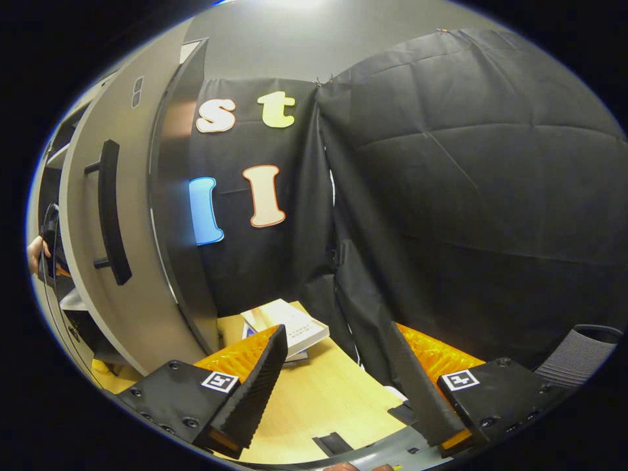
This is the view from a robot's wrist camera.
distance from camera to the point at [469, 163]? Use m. 0.376 metres.
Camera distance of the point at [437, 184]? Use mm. 477 millimetres.
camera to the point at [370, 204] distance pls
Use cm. 77.8 centimetres.
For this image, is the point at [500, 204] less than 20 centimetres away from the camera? No.
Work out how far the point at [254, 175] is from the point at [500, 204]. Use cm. 90.6 centimetres.
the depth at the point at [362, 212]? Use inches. 32.5 inches.
